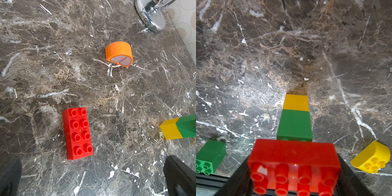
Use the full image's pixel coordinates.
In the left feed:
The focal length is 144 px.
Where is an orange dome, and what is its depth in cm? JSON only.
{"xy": [118, 53], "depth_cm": 30.3}
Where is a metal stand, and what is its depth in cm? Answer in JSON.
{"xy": [150, 17], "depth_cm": 49.6}
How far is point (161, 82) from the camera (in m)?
0.415
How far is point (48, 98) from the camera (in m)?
0.216
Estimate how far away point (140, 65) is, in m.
0.386
